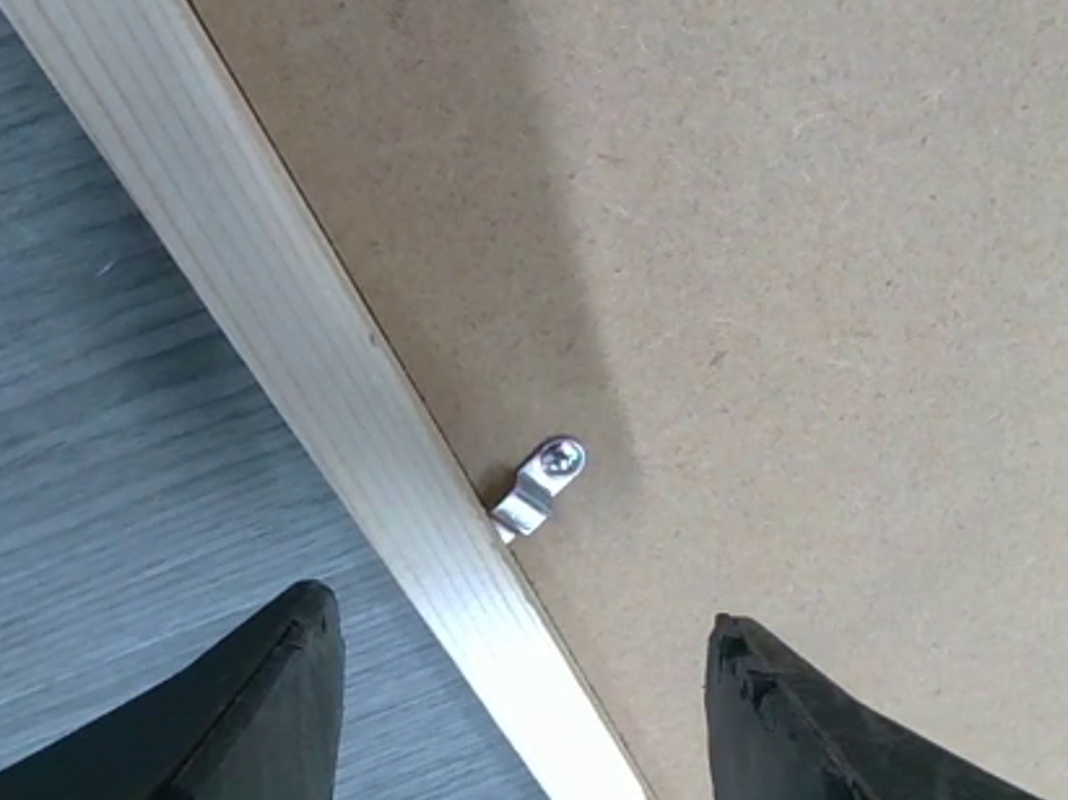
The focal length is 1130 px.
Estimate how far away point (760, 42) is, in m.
0.143
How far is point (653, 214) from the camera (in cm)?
15.4
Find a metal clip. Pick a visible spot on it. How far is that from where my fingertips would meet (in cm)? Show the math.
Where the fingertips would meet: pixel (529, 630), depth: about 14.9 cm
Metal clip: pixel (539, 487), depth: about 17.3 cm
Ahead = object depth - fingertip depth = 17.3 - 14.9 = 2.4 cm
Right of the fingertips: about 0.1 cm
Down from the fingertips: about -1.9 cm
Total distance = sqrt(ahead^2 + right^2 + down^2) = sqrt(2.4^2 + 0.1^2 + (-1.9)^2) = 3.1 cm
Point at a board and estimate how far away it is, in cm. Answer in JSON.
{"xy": [1064, 258], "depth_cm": 17.6}
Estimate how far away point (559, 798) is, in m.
0.209
